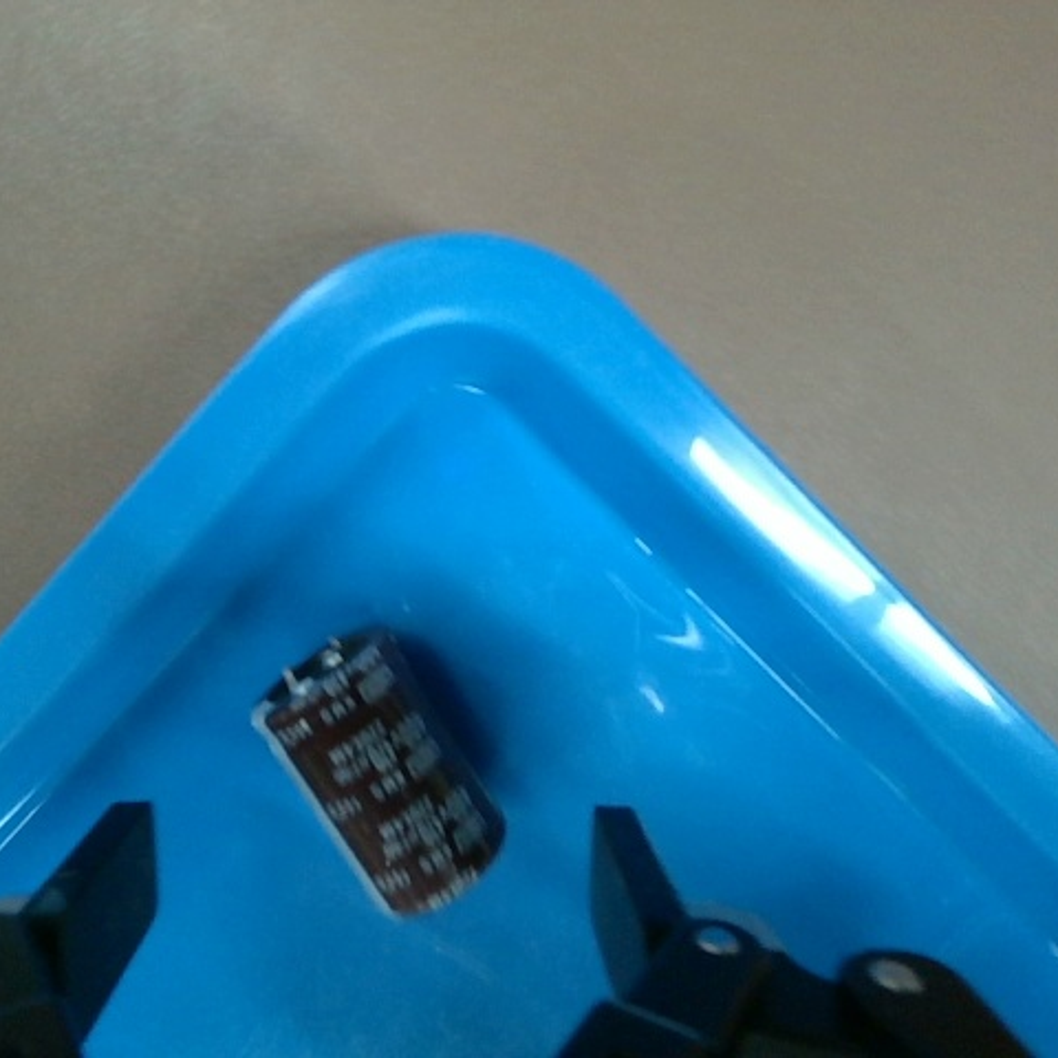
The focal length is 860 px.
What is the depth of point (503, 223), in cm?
15.8
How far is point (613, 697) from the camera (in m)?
0.175
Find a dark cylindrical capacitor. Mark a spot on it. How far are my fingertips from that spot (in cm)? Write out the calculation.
Where the fingertips would meet: pixel (372, 861), depth: about 16.4 cm
Dark cylindrical capacitor: pixel (384, 772), depth: about 14.8 cm
Ahead = object depth - fingertip depth = 14.8 - 16.4 = -1.6 cm
Right of the fingertips: about 0.3 cm
Down from the fingertips: about -2.2 cm
Distance = sqrt(ahead^2 + right^2 + down^2) = sqrt((-1.6)^2 + 0.3^2 + (-2.2)^2) = 2.7 cm
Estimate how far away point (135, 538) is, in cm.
13.9
